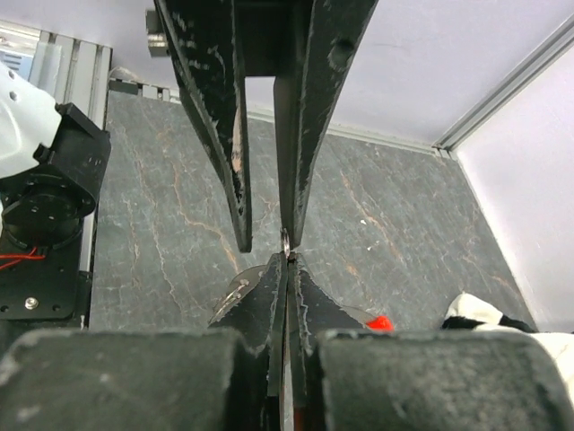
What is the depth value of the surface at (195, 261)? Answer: 46.1 cm
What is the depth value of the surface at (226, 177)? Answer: 14.0 cm
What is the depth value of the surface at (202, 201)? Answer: 51.0 cm
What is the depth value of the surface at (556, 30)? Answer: 67.5 cm
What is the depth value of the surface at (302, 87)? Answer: 12.3 cm
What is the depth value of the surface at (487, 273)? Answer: 68.4 cm
